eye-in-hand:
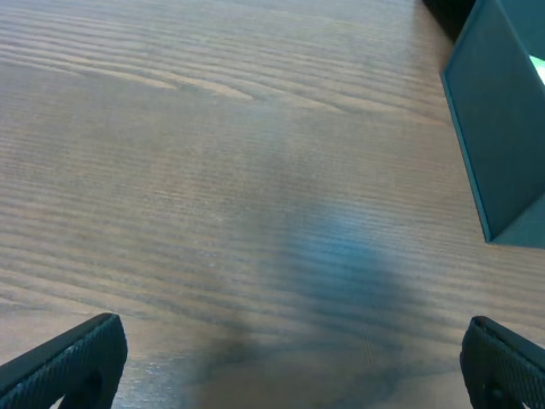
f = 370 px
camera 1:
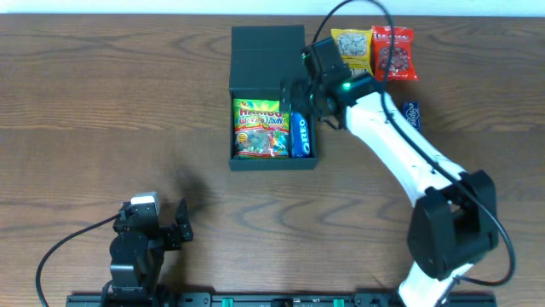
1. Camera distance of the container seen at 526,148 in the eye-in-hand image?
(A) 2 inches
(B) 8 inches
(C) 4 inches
(B)
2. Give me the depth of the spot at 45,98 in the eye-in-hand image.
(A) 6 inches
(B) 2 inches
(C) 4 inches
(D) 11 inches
(D)
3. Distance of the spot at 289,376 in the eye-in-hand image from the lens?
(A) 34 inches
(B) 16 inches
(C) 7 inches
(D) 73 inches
(C)
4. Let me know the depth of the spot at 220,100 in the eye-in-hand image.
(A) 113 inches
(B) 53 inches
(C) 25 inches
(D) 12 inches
(D)
